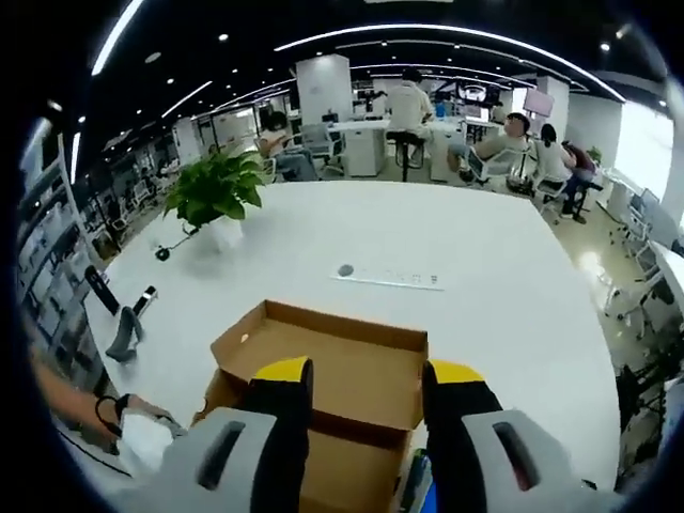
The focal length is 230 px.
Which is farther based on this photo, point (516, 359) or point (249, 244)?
point (249, 244)

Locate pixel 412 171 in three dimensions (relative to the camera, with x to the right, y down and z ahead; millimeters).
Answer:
(717, -1235, 2891)

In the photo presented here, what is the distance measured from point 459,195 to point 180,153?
6.114 metres

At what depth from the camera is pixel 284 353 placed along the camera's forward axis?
0.323 m

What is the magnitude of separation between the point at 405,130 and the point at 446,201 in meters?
1.757

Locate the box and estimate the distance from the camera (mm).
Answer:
(331, 369), 301 mm

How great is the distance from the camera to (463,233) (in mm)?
633

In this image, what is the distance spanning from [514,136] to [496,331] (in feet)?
6.967

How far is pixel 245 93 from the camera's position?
3986 mm

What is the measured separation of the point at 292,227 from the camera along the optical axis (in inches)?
29.12

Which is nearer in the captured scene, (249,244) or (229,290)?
(229,290)

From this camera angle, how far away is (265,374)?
80mm

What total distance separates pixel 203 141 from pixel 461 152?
5.747 meters

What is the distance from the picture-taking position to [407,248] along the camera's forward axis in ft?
1.973

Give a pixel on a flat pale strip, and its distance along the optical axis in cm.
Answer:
(390,278), 52.1 cm

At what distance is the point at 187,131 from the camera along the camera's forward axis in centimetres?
366.4

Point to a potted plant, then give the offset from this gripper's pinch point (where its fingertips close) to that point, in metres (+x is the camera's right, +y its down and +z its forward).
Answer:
(219, 187), offset (-0.417, -0.267, 0.407)

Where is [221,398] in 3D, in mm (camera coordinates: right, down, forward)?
(-220, 219, 258)

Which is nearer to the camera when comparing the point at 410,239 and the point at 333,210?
the point at 410,239

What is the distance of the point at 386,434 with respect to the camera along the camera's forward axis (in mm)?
228
